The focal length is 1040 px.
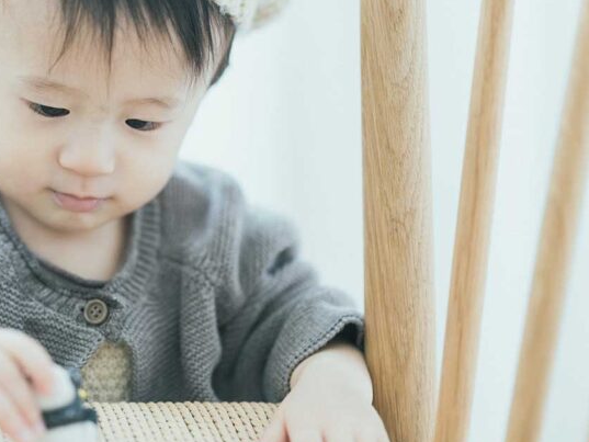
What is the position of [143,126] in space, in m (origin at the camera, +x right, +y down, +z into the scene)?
(-0.11, -0.07, 0.75)

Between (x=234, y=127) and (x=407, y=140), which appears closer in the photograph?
(x=407, y=140)

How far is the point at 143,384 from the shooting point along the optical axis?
849 millimetres

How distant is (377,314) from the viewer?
67 centimetres

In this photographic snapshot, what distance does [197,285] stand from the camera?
33.8 inches

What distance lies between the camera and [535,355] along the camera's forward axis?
0.50 meters

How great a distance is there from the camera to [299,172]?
1.27 metres

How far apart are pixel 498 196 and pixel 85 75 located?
516 millimetres

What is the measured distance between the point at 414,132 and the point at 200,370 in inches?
12.3

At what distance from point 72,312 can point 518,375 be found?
41cm

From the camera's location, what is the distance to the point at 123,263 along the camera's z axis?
2.85 feet

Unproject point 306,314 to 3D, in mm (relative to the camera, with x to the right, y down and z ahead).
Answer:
(9, 71, 809)

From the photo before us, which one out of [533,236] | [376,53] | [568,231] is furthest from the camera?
[533,236]

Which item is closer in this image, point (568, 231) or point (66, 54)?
point (568, 231)

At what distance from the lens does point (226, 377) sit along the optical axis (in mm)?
909

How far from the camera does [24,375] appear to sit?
1.81ft

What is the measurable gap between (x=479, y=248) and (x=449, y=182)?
0.60 meters

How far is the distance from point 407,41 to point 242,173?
68 centimetres

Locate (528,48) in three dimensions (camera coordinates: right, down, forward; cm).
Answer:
(23, -17, 105)

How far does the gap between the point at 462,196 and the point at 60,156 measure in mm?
297

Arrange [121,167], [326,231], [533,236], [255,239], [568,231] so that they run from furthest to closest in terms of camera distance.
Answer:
[326,231], [533,236], [255,239], [121,167], [568,231]

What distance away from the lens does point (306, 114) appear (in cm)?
126
